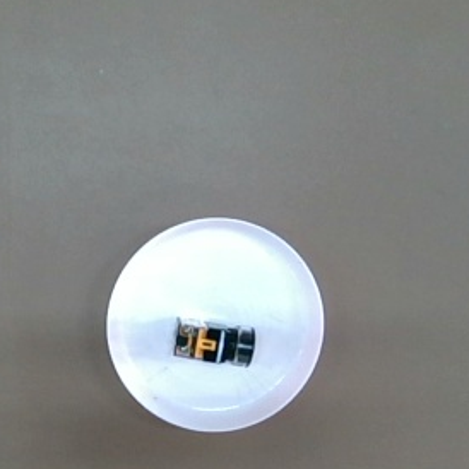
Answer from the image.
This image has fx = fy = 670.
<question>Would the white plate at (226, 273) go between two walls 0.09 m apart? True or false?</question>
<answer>false</answer>
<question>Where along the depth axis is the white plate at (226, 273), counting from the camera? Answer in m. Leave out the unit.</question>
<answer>0.576</answer>
